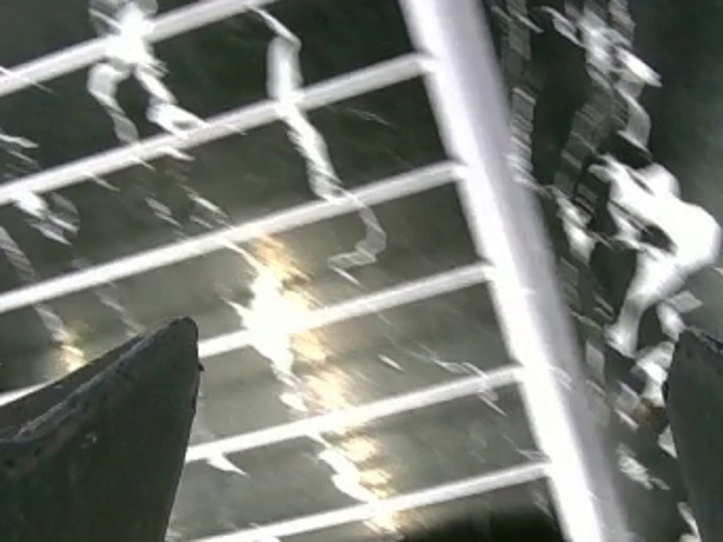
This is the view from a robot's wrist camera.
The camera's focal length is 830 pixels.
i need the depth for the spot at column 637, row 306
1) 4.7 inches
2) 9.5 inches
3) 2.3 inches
2
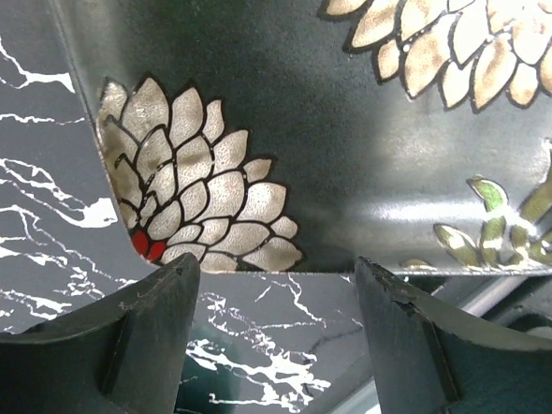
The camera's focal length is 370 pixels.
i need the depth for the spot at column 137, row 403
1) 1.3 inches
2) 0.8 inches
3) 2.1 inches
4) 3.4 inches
4
